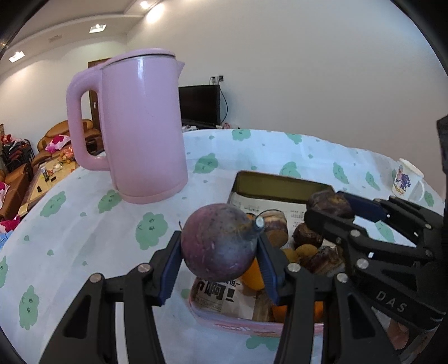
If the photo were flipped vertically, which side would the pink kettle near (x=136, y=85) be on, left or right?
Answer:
Left
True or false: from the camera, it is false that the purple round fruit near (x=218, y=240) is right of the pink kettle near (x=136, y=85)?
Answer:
False
